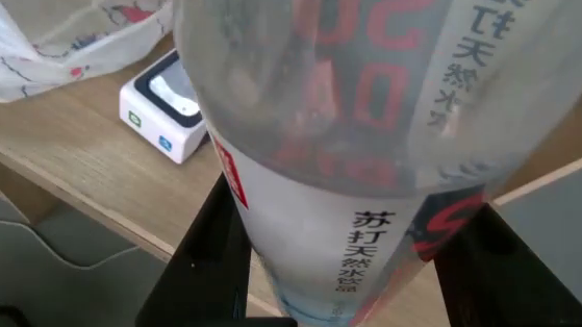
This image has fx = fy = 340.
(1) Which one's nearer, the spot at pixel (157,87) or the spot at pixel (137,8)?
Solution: spot at pixel (157,87)
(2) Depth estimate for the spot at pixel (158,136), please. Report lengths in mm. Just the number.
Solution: 396
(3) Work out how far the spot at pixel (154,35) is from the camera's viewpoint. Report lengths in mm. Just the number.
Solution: 450
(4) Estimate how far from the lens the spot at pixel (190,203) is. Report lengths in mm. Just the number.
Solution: 385
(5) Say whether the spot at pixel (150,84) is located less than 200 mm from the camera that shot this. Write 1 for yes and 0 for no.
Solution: 0
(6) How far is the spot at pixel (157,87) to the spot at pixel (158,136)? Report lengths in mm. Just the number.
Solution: 56
